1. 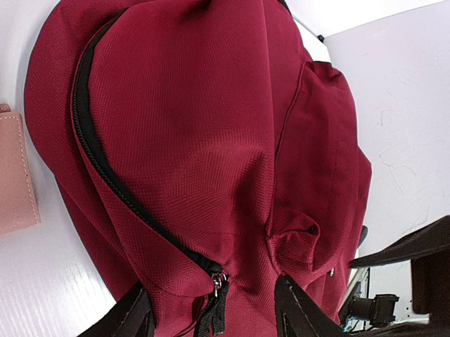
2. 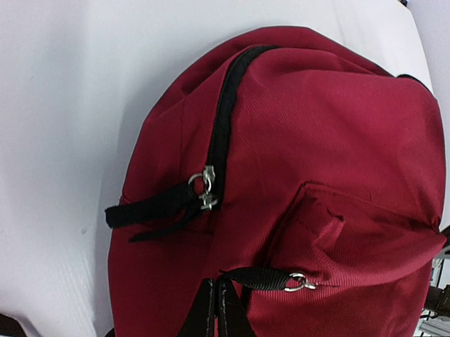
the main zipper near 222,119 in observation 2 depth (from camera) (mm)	142
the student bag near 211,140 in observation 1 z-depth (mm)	114
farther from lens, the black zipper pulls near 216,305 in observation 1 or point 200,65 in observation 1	point 200,65 in observation 1
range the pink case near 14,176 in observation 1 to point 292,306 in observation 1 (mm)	156
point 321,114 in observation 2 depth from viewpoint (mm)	152
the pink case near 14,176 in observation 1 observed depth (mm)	105
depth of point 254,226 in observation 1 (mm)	123
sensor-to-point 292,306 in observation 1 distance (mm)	71
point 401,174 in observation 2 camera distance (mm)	166
